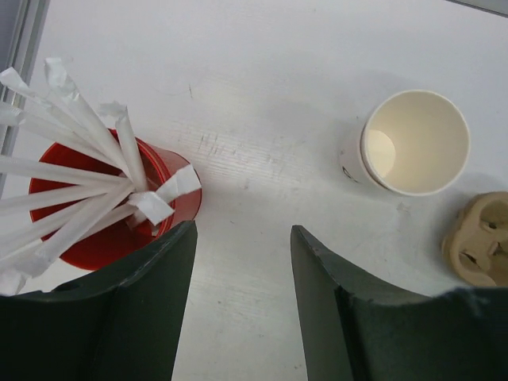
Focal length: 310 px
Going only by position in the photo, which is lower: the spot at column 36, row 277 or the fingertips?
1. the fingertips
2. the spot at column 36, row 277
2
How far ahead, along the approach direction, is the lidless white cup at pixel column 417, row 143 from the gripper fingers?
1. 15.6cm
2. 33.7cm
1
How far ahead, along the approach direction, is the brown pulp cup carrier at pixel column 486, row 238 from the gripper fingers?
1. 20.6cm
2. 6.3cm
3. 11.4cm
3
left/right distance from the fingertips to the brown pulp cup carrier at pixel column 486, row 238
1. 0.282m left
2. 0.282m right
2
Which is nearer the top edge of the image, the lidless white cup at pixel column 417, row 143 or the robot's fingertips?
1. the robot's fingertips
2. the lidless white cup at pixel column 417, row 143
2
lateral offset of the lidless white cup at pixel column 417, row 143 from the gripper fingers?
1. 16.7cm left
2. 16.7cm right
2
